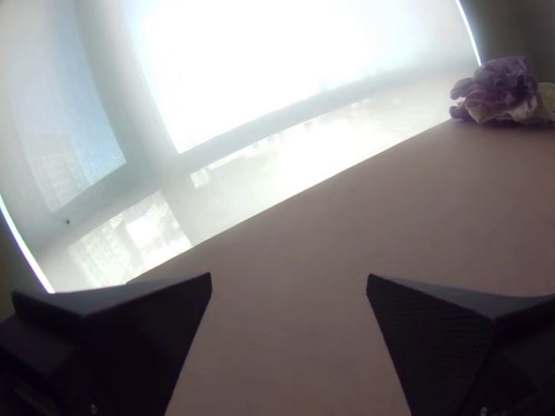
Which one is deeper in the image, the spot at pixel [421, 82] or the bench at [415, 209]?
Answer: spot at pixel [421, 82]
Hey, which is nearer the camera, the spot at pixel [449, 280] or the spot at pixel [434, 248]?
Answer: spot at pixel [449, 280]
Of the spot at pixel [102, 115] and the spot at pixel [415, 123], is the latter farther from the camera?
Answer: Yes
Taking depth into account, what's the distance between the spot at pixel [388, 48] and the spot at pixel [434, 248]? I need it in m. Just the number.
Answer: 0.744
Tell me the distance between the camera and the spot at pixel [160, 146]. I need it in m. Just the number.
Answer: 0.619
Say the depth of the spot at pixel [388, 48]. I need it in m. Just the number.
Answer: 0.699
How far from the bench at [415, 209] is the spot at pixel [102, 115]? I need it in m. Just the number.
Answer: 0.722
